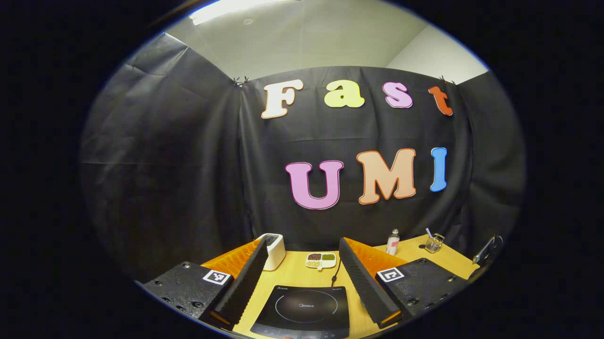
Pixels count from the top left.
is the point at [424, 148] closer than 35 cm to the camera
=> no
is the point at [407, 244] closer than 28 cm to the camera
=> no
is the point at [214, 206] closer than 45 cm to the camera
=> no
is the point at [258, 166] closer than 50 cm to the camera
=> no
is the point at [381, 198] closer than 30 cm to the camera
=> no
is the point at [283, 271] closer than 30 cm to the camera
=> no
